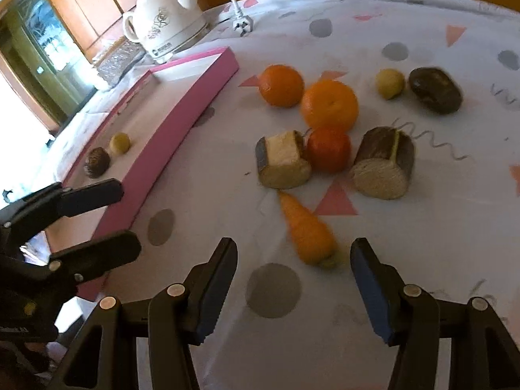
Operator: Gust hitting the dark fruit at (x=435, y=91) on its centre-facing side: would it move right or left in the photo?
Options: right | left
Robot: right
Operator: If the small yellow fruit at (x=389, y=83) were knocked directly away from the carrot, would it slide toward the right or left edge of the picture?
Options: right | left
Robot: right
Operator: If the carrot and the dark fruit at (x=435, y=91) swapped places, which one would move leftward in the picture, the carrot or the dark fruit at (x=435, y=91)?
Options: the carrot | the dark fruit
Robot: the dark fruit
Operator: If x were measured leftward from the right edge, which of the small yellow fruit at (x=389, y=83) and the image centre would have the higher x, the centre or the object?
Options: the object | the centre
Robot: the centre
